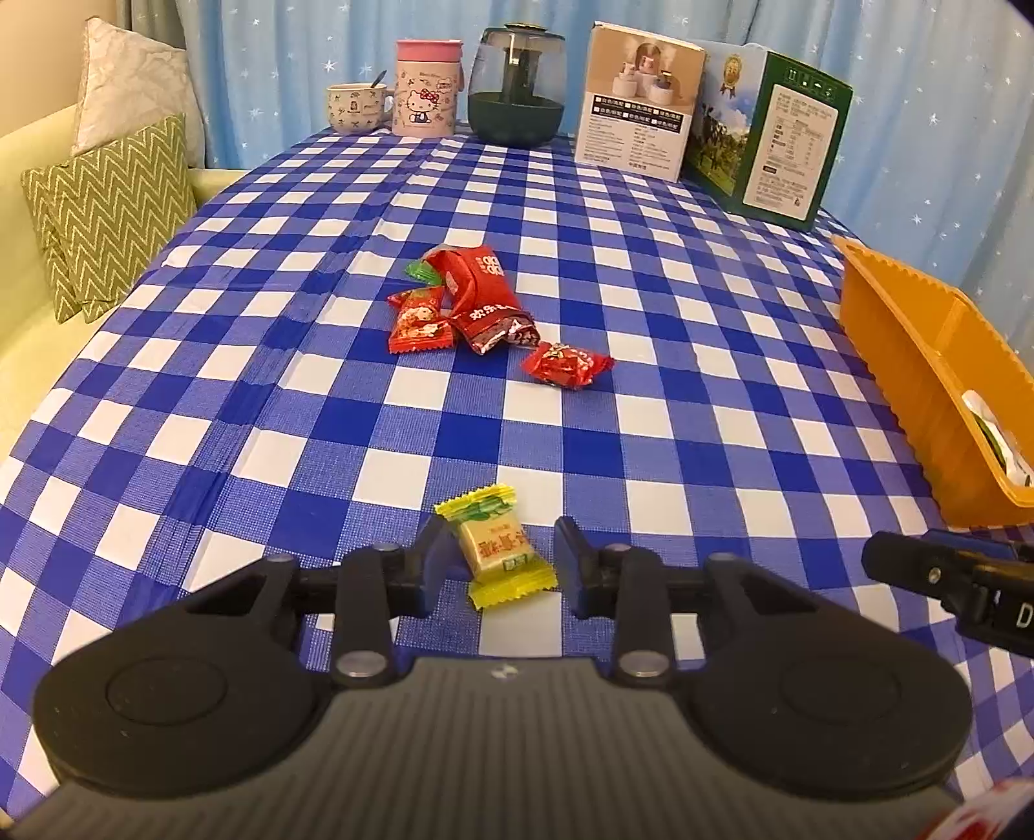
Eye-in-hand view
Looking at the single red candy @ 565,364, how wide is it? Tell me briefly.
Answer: Around 0.020 metres, I'd say.
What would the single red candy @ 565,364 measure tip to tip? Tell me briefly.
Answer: Roughly 0.036 metres.
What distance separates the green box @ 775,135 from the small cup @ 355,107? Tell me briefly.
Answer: Around 0.516 metres.
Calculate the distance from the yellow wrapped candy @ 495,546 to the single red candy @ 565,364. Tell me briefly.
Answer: Best guess: 0.102 metres.
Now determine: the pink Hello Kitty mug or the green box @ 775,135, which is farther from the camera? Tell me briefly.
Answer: The farther one is the pink Hello Kitty mug.
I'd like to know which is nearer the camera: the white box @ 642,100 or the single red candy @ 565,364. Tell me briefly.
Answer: The single red candy, I think.
